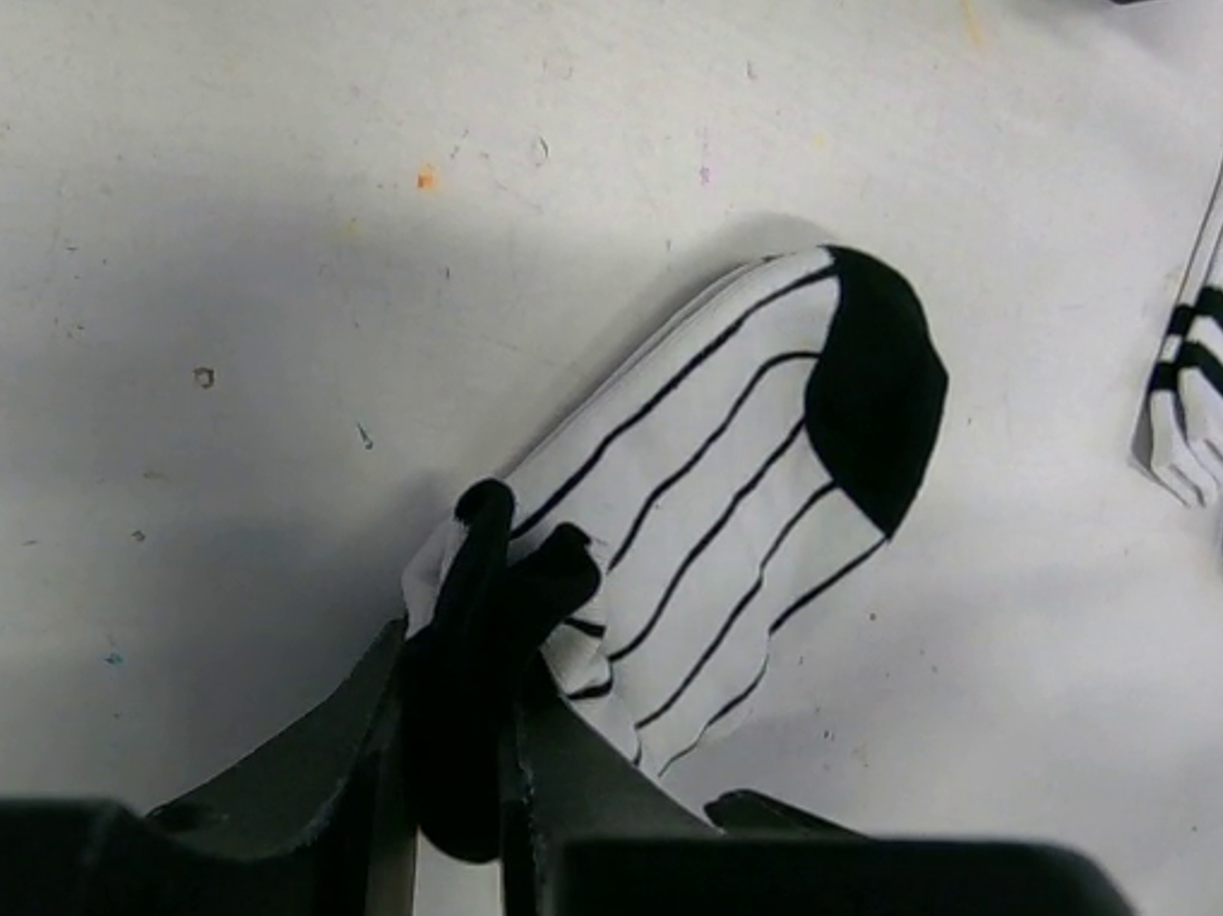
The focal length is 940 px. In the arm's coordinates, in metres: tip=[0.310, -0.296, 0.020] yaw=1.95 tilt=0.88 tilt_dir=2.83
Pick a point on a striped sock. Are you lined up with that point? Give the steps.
Striped sock: pixel (748, 518)
Where the gripper would land, going straight down: (430, 628)
Offset right in the image ~ 0.070 m
Offset up in the image ~ 0.012 m
Image right, in the arm's axes = (cos(yaw), sin(yaw)) = (cos(1.95), sin(1.95)) = (-0.370, 0.929)
Image up, in the arm's axes = (-sin(yaw), cos(yaw)) = (-0.929, -0.370)
Move = offset right * image right + offset up * image up = 0.070 * (-0.370, 0.929) + 0.012 * (-0.929, -0.370) = (-0.037, 0.061) m
New position = tip + move = (0.310, -0.296) + (-0.037, 0.061) = (0.273, -0.235) m
Length of the move = sqrt((-0.037)**2 + 0.061**2) = 0.071 m
Lined up (within 0.02 m)? 0.071 >= 0.02, so no
